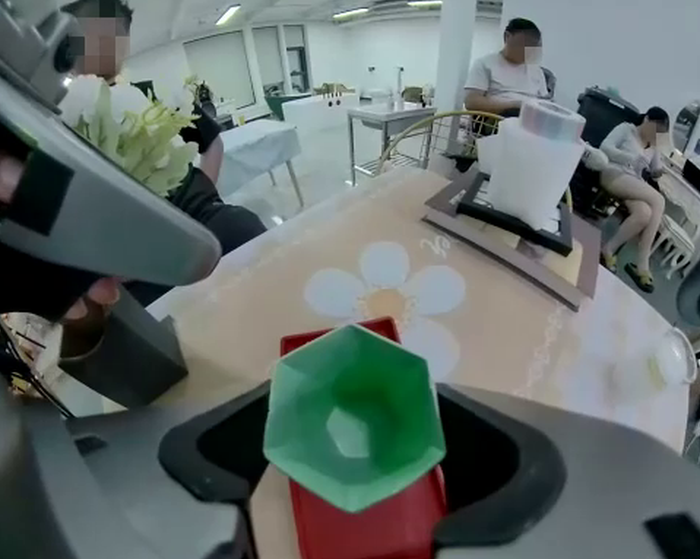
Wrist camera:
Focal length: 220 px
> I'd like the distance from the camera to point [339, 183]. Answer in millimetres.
2204 millimetres
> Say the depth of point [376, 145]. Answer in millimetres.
2592 millimetres
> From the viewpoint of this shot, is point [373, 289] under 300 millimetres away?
yes
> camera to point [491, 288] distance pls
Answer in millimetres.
218 millimetres
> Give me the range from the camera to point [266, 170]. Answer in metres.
1.50 metres
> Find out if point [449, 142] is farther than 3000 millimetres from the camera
no
